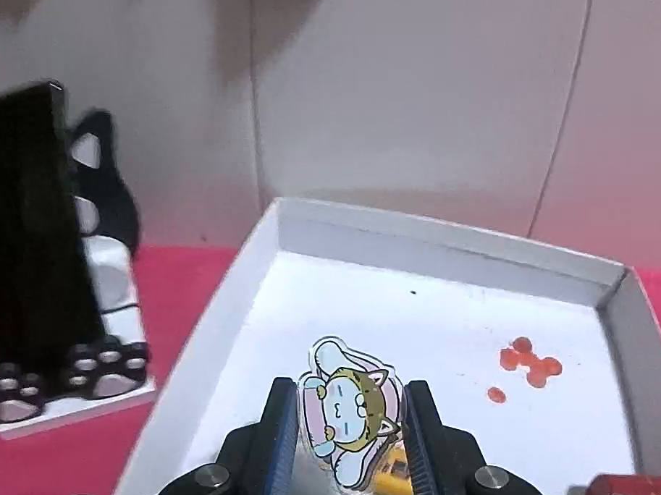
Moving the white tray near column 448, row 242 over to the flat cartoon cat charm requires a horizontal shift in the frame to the left.
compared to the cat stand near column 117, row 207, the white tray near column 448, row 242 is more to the right in this shot.
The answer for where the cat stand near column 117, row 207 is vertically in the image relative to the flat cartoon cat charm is up.
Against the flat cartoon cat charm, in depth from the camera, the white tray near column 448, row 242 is farther.
